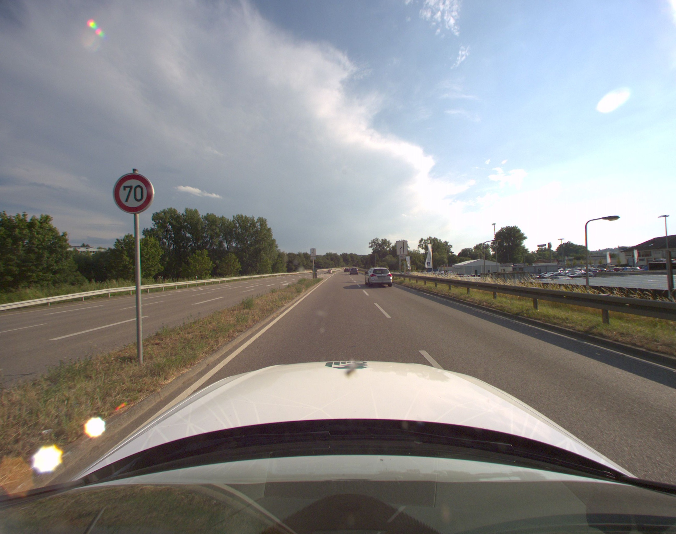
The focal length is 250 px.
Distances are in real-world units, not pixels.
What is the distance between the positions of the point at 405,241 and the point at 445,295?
17135 mm

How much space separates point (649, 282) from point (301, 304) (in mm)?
17847

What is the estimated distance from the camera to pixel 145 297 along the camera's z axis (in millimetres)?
20042

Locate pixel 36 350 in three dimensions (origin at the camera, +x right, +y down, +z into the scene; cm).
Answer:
(-651, 178, 538)

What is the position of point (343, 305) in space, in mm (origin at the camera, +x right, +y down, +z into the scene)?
(36, 1597, 10310)

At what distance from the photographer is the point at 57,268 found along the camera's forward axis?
1042 inches

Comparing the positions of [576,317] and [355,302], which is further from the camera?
[355,302]

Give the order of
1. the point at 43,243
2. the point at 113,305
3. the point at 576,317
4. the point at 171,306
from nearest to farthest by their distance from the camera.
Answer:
the point at 576,317 < the point at 171,306 < the point at 113,305 < the point at 43,243

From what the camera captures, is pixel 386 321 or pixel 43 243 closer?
pixel 386 321

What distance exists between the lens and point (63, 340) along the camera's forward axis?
6.22 metres

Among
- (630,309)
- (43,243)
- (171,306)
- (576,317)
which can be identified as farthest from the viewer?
(43,243)

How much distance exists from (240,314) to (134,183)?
447 cm

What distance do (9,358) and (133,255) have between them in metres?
42.2

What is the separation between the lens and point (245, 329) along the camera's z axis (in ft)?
19.3

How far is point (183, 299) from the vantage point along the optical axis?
52.5 feet

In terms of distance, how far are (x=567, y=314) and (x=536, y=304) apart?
1320mm

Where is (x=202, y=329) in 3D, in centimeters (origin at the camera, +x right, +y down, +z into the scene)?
(-306, 138, 551)

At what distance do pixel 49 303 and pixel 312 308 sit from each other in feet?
61.5

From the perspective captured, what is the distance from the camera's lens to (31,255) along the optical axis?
83.1ft

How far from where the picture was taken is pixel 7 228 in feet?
82.6

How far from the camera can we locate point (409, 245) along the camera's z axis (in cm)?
2856

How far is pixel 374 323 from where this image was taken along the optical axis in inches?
266

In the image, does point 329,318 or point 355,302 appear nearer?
point 329,318
